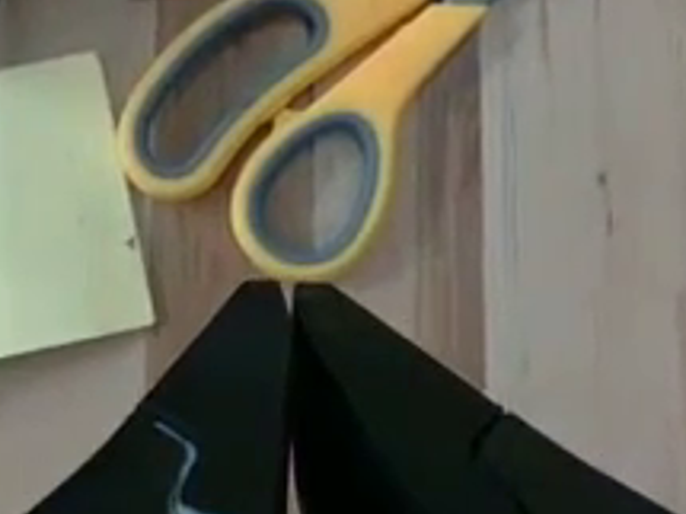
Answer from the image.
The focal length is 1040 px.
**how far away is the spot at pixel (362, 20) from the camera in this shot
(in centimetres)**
27.1 cm

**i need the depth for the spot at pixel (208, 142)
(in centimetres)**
26.9 cm

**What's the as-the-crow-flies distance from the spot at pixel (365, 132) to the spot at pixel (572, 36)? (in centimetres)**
6.1 cm

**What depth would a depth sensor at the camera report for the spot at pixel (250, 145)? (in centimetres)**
27.4 cm

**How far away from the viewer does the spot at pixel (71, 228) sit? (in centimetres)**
26.9 cm

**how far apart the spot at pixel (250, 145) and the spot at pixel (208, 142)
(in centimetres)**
1.2 cm

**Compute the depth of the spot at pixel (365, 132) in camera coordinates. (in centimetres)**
26.9 cm

